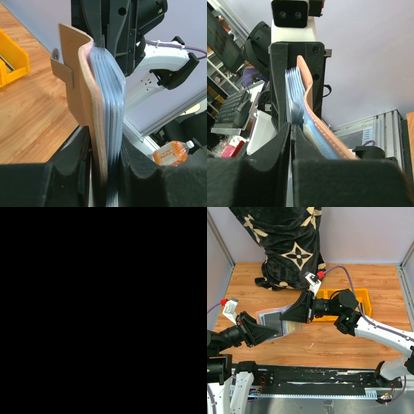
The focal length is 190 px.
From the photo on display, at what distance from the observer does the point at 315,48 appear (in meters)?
0.213

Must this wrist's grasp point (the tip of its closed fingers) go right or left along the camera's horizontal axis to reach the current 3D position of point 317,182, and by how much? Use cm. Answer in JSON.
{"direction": "right", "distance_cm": 1.6}

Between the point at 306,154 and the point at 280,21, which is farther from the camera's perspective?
the point at 280,21

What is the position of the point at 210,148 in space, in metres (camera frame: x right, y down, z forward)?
(-2.055, 0.928, 3.686)

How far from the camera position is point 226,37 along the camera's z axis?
52.9 centimetres

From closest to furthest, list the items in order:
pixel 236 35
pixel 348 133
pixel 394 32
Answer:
1. pixel 394 32
2. pixel 236 35
3. pixel 348 133

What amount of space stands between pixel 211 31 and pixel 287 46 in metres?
0.512

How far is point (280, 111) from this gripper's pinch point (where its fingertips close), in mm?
46

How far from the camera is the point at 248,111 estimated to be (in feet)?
1.888

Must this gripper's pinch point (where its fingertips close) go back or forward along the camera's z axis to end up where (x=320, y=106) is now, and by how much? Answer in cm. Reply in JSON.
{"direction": "forward", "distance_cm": 9.7}

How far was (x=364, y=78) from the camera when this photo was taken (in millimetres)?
659

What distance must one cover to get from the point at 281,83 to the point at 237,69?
55.7 cm

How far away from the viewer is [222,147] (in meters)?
3.424

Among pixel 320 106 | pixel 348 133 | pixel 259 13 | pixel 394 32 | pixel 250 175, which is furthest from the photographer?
pixel 348 133

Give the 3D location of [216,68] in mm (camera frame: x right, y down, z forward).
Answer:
(-1990, -736, 3802)

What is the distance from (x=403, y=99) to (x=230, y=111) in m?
0.629

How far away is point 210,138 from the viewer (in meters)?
3.786

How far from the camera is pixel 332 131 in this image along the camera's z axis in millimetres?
846

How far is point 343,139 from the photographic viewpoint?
0.762 m

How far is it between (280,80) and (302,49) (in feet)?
0.152

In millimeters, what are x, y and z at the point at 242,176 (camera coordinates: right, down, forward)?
(-13, 14, 34)

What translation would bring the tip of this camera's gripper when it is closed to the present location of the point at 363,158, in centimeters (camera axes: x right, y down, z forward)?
(13.8, 11.0, 29.2)

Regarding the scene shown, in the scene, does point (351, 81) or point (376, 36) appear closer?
point (376, 36)

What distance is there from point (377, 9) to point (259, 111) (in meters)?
0.424

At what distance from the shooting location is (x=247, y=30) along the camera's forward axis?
2.154 ft

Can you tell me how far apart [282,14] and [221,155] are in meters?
3.498

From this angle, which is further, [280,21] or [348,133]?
[348,133]
